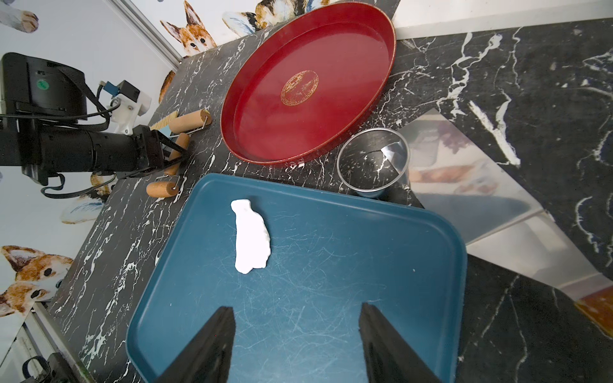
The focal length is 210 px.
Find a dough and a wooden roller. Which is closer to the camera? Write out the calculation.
Dough: at (252, 233), depth ≈ 27.6 cm
Wooden roller: at (196, 118), depth ≈ 45.2 cm
Comparison: 27.6 < 45.2
Closer to the camera: dough
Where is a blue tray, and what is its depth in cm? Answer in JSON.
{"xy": [356, 249], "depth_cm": 22.2}
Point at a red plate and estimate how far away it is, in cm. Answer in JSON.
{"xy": [305, 91], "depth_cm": 35.8}
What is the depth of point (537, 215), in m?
0.171
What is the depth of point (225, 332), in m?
0.084
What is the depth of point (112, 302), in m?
0.378
